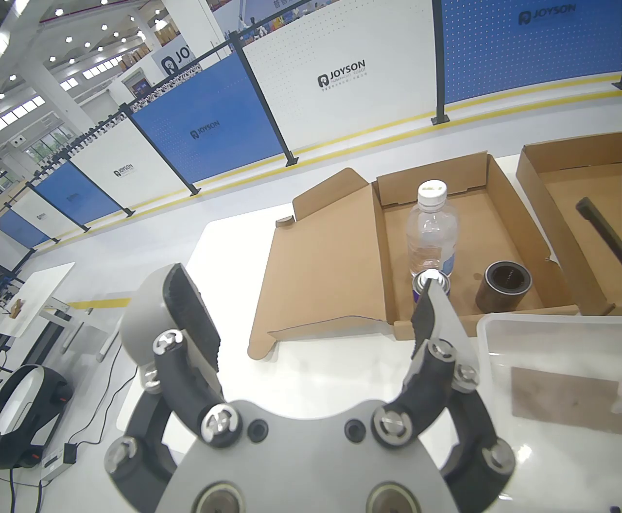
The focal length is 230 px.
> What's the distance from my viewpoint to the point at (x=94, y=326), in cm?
187.5 cm.
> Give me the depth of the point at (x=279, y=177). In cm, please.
247.7 cm.
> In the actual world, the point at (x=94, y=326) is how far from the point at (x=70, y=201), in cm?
341.7 cm.
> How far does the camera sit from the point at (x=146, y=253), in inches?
103.8 in.
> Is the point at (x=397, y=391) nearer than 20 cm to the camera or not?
No.
